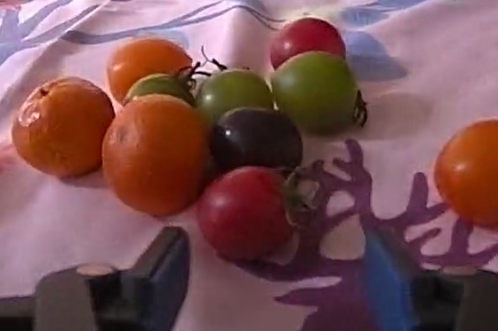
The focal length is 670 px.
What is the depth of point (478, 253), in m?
0.175
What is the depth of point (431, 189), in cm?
20.2
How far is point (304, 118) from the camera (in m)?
0.231
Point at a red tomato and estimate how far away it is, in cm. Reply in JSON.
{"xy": [306, 35], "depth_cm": 25.7}
